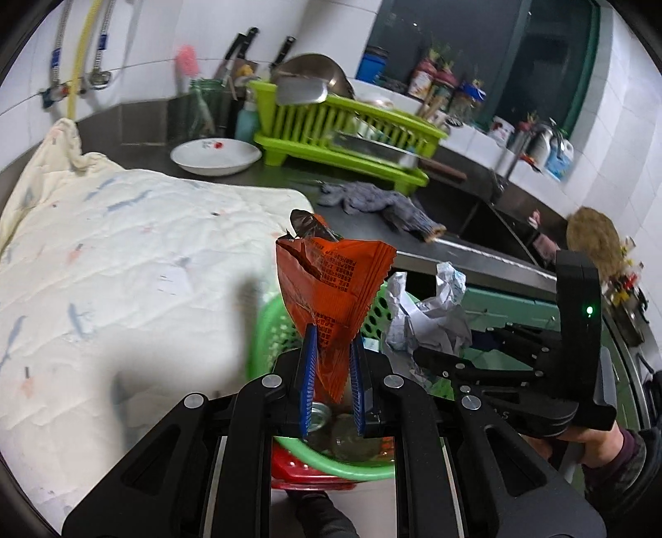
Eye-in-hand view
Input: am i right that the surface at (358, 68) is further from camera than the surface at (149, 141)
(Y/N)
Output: Y
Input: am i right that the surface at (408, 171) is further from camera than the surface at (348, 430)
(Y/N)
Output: Y
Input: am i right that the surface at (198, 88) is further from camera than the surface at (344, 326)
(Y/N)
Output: Y
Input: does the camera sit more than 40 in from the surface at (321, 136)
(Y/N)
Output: N
